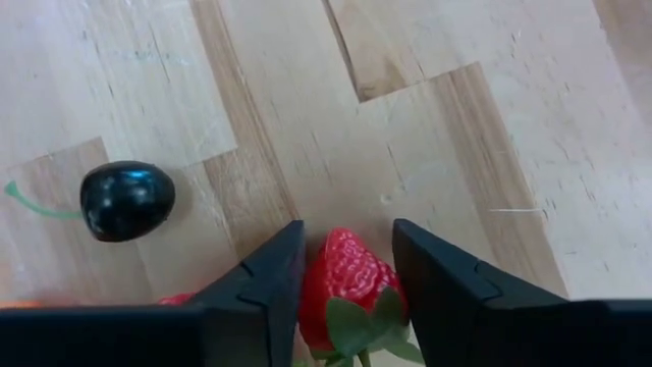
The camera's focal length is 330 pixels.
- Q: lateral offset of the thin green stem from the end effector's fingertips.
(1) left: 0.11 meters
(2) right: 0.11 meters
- 1
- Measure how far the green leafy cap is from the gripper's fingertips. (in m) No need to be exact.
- 0.03 meters.
